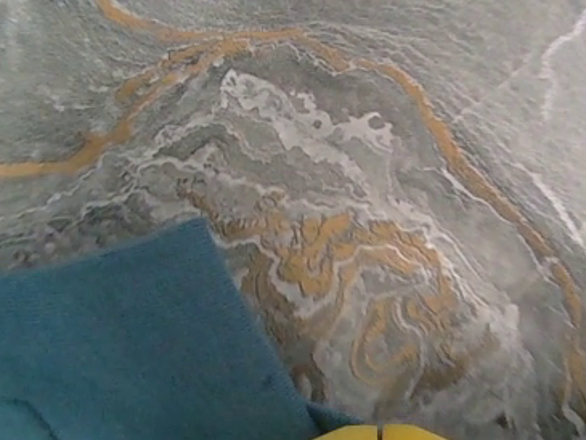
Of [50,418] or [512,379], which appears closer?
[50,418]

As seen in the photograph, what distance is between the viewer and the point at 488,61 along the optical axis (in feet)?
0.409

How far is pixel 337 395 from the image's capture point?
0.125 meters

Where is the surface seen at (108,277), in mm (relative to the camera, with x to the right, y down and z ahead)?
(-31, 10, 110)

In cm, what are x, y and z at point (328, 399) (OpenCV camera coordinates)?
(0.7, 3.6, 12.5)

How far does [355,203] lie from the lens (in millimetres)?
122

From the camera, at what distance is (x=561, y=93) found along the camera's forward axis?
0.129 meters

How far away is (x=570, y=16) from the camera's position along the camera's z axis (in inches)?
5.03

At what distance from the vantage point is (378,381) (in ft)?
0.417

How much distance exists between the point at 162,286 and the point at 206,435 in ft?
0.091

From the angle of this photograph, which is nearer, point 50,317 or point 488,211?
point 50,317

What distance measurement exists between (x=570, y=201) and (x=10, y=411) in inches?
4.55

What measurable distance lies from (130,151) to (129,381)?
39mm

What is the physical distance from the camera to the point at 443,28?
0.399ft

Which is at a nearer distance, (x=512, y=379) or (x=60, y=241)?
(x=60, y=241)

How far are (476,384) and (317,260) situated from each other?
4.6cm

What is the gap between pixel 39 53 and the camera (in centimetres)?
10.7

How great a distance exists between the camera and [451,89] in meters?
0.123

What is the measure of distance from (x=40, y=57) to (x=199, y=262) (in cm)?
4.2

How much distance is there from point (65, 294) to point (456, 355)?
77 mm

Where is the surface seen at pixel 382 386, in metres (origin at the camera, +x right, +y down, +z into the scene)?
(0.018, 0.034, 0.127)
